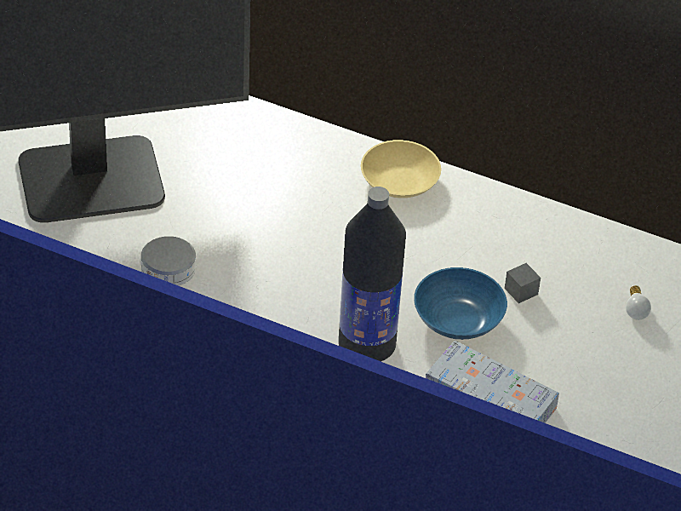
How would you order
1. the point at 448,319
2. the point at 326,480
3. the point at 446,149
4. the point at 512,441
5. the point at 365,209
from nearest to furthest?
the point at 512,441, the point at 326,480, the point at 365,209, the point at 448,319, the point at 446,149

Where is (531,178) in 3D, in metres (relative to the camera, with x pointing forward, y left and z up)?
(3.953, -0.353, 0.142)

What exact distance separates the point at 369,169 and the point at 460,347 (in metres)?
0.425

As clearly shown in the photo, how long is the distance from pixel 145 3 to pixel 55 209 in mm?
385

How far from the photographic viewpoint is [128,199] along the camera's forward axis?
3.423 metres

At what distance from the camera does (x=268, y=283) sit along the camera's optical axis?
10.892 ft

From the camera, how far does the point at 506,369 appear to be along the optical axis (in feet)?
10.388

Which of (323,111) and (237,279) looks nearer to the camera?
(237,279)

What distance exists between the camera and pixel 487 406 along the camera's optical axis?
101.93 inches

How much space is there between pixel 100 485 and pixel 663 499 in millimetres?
887

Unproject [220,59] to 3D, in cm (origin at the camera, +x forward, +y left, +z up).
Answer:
(334.1, 18.8, 30.6)

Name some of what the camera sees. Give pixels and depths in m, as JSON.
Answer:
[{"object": "bowl", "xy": [401, 168], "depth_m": 3.511}]

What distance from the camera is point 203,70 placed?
10.989ft

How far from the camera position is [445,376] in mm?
3150

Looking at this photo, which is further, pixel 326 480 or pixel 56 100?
pixel 56 100

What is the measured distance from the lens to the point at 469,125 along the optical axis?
12.907 feet

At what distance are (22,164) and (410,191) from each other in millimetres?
631

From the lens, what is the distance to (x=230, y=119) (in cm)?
358.2
